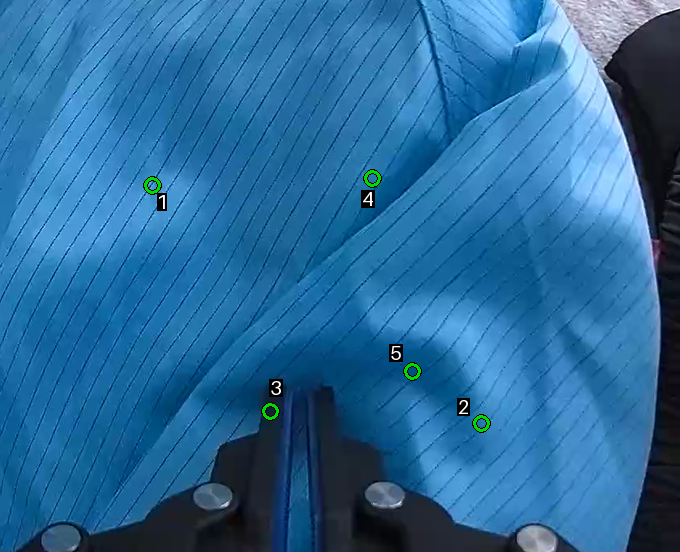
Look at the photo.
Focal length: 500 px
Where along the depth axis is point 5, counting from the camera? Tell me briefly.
107mm, roughly.
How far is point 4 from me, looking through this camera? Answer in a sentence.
The camera is 119mm from point 4.
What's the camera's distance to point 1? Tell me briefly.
Roughly 118mm.
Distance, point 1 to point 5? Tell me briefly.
About 78mm.
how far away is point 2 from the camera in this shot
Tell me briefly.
106mm or so.
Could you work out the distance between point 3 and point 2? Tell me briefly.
Roughly 48mm in a straight line.
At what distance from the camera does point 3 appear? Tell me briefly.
Somewhere near 103mm.
